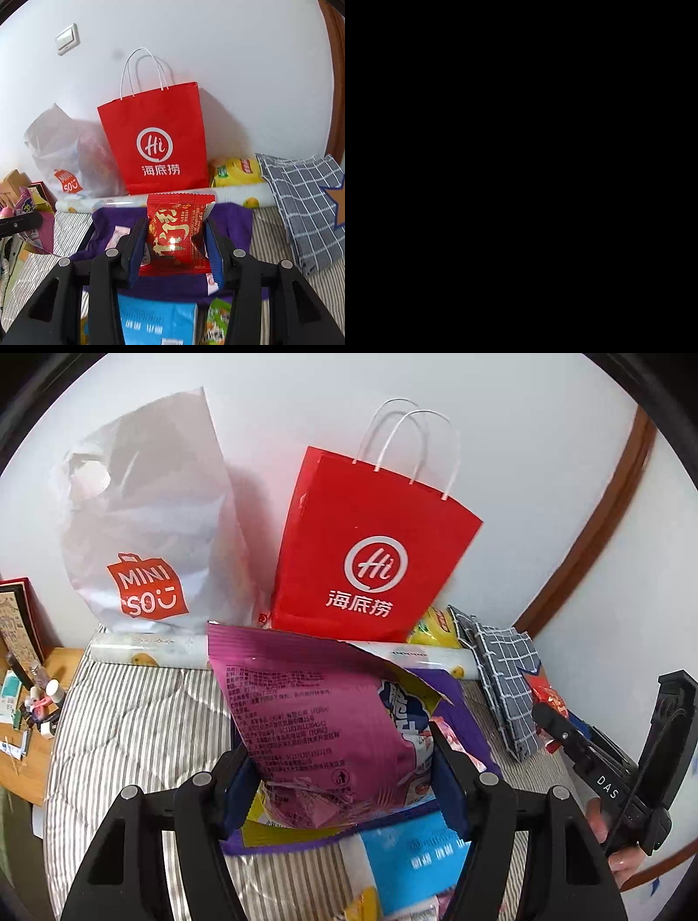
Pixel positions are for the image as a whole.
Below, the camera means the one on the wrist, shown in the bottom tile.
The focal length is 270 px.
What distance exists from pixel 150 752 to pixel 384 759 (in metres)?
0.267

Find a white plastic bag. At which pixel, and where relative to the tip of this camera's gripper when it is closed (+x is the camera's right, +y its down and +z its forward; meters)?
(149, 527), offset (-0.177, -0.151, 0.044)

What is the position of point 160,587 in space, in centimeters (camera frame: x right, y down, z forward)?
(-20.4, -7.6, 24.0)

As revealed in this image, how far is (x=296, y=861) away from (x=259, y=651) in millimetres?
229

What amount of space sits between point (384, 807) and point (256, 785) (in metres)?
0.050

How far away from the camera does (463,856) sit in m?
0.192

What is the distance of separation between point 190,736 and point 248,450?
14.07 inches

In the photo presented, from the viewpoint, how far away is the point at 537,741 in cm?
40.6

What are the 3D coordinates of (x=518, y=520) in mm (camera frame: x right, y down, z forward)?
(355, -277, 409)

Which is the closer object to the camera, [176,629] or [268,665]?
[268,665]

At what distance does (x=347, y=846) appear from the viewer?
211 millimetres

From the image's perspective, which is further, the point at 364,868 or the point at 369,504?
the point at 369,504

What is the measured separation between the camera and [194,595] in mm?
259

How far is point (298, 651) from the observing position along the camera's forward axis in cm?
9.0

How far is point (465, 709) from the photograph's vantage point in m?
0.380

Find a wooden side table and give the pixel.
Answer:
(26, 774)

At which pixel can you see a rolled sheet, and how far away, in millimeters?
(149, 650), 262 millimeters

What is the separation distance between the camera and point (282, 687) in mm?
88

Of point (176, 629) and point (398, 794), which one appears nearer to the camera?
point (398, 794)

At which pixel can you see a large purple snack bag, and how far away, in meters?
(314, 711), 0.086 meters

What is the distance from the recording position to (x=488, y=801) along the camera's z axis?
6.1cm
